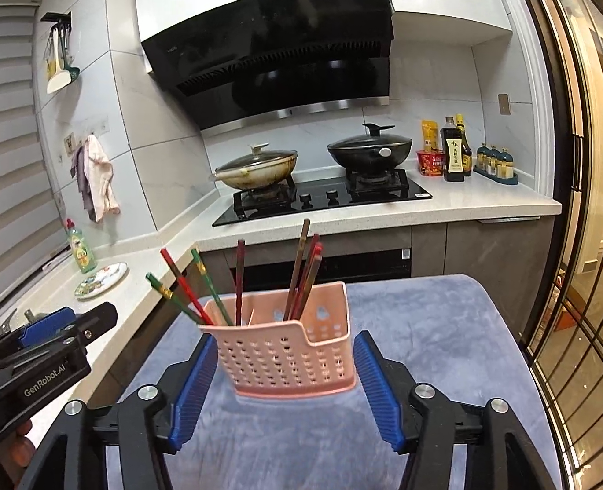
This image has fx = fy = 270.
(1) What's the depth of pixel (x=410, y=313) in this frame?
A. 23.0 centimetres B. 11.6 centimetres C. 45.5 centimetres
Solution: C. 45.5 centimetres
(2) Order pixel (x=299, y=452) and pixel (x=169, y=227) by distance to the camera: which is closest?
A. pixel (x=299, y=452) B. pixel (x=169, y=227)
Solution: A. pixel (x=299, y=452)
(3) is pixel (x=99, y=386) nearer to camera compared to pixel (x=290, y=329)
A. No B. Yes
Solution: A. No
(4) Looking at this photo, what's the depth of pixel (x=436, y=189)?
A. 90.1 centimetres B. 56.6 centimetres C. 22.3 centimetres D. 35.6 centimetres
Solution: A. 90.1 centimetres
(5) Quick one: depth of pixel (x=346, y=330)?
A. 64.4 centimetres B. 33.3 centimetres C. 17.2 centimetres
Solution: B. 33.3 centimetres
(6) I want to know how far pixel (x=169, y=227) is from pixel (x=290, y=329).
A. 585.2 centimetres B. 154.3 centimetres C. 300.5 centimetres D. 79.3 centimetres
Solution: D. 79.3 centimetres
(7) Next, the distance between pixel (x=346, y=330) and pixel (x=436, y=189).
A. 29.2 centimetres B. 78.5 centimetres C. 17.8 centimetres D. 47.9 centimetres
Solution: B. 78.5 centimetres
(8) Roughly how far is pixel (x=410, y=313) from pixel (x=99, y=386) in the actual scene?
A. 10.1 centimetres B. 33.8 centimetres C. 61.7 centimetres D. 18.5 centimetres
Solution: C. 61.7 centimetres
